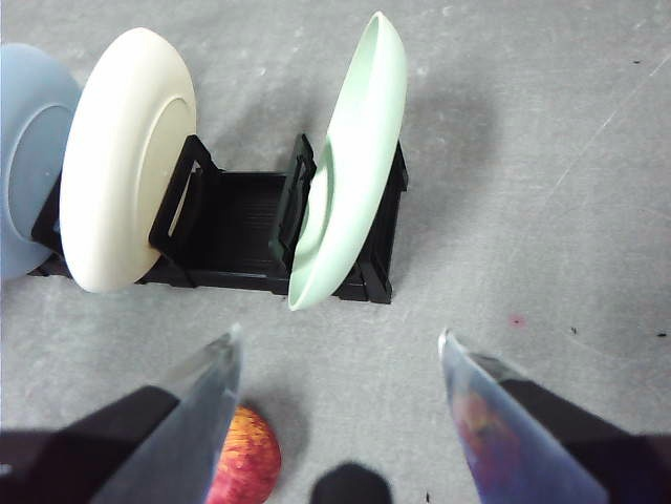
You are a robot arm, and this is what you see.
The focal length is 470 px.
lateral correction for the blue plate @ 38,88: Left.
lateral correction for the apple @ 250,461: Left.
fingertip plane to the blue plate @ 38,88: 26.4 centimetres.
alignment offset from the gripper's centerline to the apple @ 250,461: 5.6 centimetres to the left, 14.9 centimetres down.
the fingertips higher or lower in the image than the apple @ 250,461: Higher.
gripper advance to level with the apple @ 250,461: 10.5 centimetres.
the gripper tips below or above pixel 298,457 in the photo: Above.
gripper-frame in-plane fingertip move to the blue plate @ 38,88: 23.1 centimetres to the left, 5.7 centimetres up.
